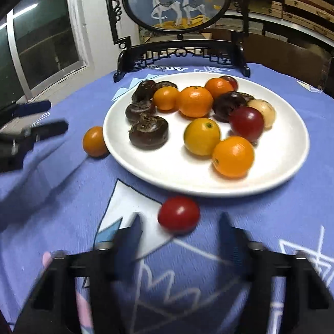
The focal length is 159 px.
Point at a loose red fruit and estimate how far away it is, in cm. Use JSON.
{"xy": [178, 214], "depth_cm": 10.6}
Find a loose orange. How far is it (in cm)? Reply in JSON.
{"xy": [95, 141], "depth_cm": 16.0}
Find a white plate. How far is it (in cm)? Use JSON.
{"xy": [283, 164], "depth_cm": 13.0}
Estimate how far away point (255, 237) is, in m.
0.112
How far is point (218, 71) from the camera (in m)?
0.365
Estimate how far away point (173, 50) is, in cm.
36.7
